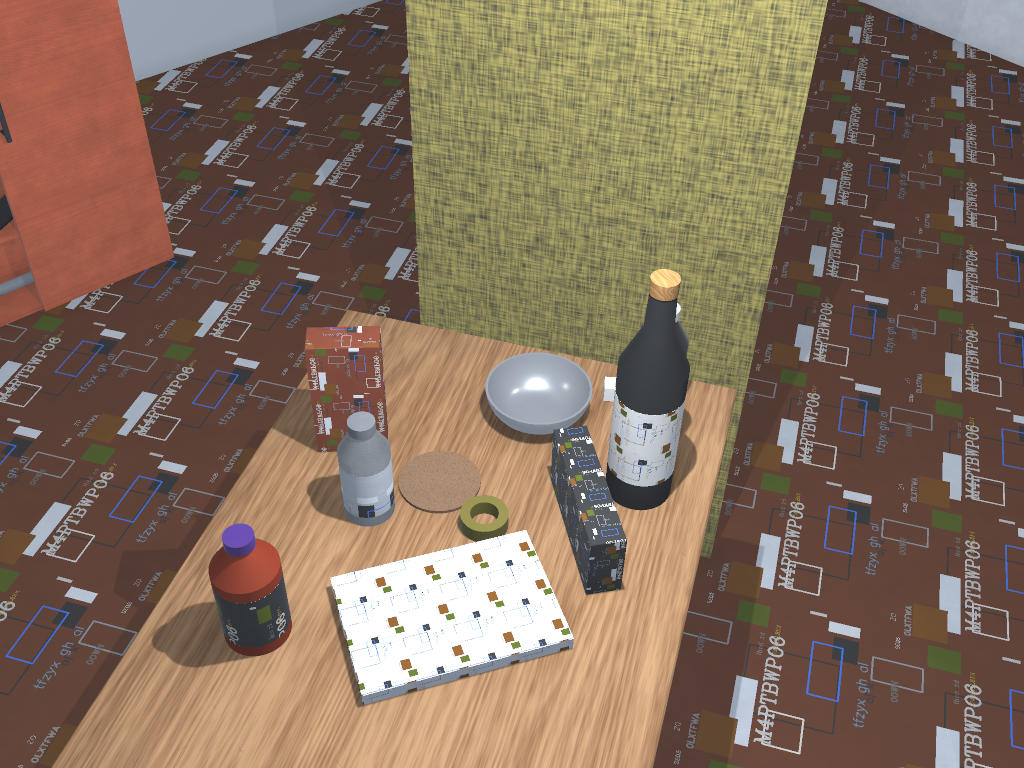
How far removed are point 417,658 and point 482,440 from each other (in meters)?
0.33

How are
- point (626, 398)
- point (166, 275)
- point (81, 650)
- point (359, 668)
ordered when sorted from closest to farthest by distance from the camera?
point (359, 668) → point (626, 398) → point (81, 650) → point (166, 275)

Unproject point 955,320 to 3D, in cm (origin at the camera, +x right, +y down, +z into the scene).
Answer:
(102.9, -14.7, 266.4)

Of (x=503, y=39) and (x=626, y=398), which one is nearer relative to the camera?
(x=626, y=398)

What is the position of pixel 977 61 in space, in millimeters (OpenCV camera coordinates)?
(1473, -1021, 3635)

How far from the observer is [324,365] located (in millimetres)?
1274

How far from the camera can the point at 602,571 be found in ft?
3.92

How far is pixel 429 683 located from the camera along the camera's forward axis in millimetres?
1127

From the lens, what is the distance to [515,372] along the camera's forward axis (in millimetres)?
1440

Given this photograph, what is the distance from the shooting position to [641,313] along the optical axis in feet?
5.92

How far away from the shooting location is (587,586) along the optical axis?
1207 mm

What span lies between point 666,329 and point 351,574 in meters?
0.42

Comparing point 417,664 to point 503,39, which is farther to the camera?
point 503,39

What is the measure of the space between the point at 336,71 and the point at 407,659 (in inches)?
106.67

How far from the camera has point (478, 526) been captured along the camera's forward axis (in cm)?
126.0

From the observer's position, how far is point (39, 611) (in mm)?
2015

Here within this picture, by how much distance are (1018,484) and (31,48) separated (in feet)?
7.04
